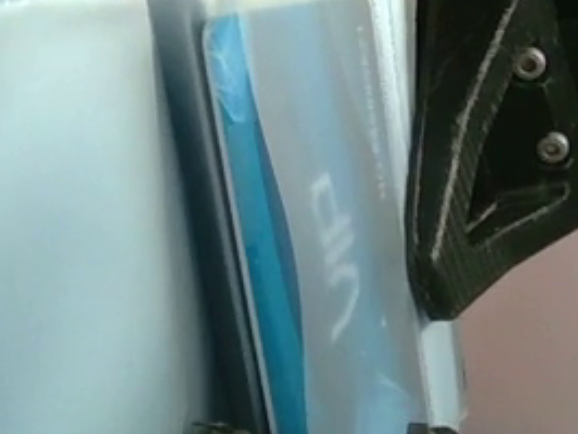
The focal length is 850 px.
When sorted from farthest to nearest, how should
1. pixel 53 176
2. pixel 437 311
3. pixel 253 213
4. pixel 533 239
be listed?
1. pixel 533 239
2. pixel 437 311
3. pixel 253 213
4. pixel 53 176

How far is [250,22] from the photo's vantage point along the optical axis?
0.293 feet

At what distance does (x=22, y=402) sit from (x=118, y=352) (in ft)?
0.037

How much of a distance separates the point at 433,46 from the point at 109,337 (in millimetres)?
119

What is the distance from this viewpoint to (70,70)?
6.9cm

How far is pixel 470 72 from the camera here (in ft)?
0.546

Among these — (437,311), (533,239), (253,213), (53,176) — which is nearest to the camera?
(53,176)

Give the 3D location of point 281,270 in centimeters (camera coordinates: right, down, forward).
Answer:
(-0.1, 0.6, 9.2)

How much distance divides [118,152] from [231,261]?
0.74 inches

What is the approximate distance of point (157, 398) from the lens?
8.0 centimetres

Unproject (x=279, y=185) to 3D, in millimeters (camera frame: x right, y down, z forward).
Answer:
(-1, -4, 93)

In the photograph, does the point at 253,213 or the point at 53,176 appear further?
the point at 253,213

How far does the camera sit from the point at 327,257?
10.4 centimetres

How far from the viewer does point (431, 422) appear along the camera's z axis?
150 mm

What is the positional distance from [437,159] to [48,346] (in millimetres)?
102

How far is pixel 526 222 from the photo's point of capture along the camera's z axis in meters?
0.180

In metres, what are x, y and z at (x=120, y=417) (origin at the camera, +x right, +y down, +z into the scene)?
(-0.015, 0.017, 0.075)

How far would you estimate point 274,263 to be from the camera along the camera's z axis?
9.1cm

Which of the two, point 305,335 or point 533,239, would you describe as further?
point 533,239

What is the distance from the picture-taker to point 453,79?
0.546 feet

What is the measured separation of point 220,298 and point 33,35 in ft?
0.114

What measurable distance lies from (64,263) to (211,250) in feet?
0.073
